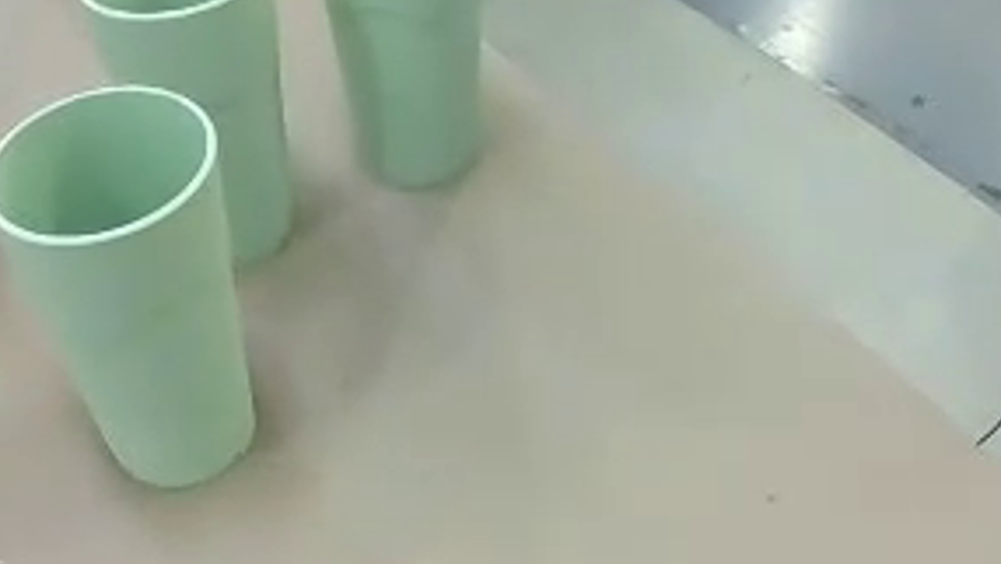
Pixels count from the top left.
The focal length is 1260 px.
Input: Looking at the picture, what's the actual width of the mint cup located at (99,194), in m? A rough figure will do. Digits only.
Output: 0.08
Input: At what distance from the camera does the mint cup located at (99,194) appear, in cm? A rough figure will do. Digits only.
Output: 50
